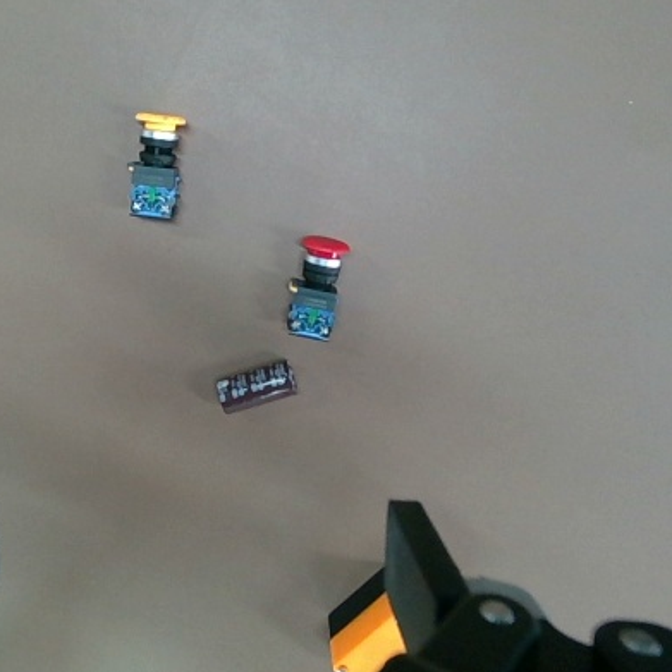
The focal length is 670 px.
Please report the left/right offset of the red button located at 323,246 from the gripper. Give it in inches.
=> From here, 3 in right.
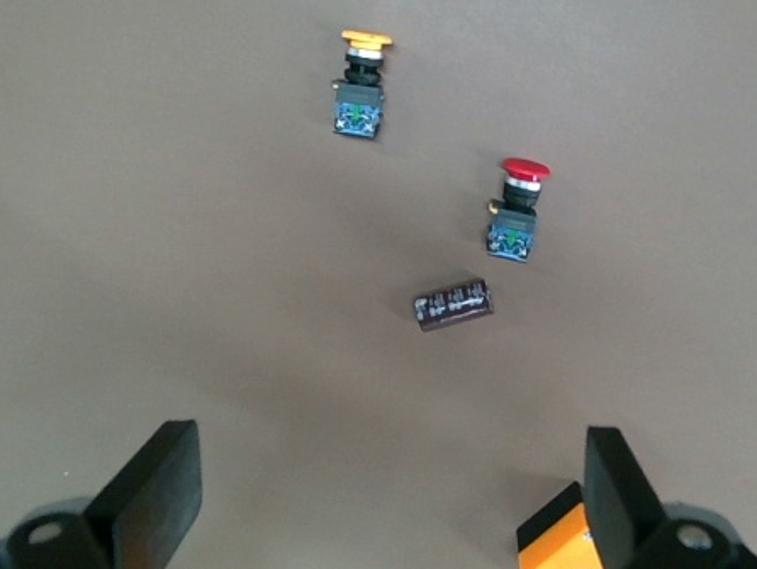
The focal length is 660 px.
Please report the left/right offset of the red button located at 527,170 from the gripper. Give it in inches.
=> From here, 3 in right.
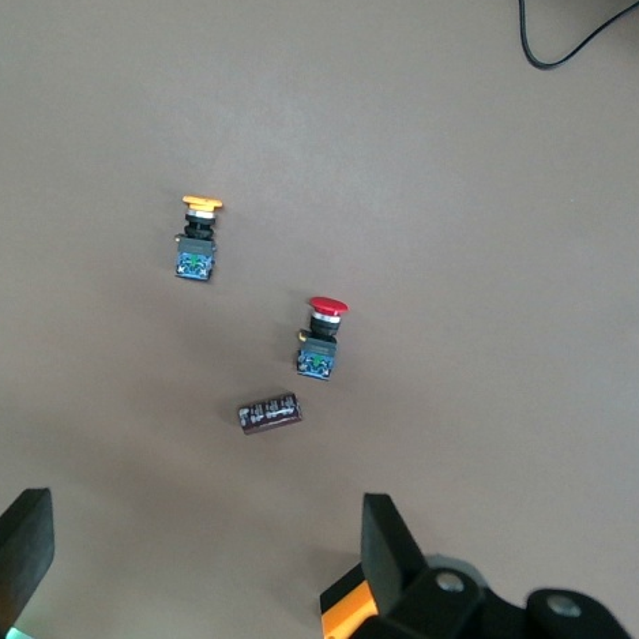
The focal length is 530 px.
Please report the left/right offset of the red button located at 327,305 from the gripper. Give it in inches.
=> From here, 4 in right.
